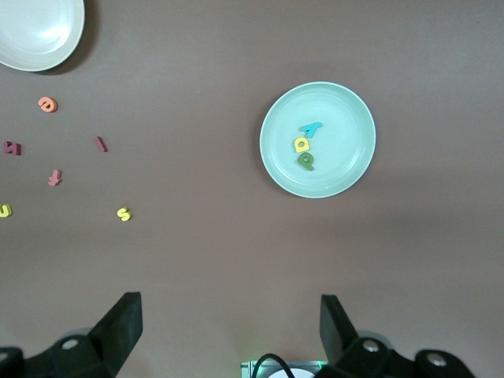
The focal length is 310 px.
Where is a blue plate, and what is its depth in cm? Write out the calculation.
Pixel: (342, 145)
Edge pixels: (260, 140), (375, 140)
Span in the image = 375 - 260 = 115 px
Real span ~ 19.7 cm
Distance = focal length * real span / span in the image = 310 * 19.7 / 115 = 53.1 cm
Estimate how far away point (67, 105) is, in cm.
53.6
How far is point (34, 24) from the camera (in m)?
0.50
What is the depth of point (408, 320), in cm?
64.1
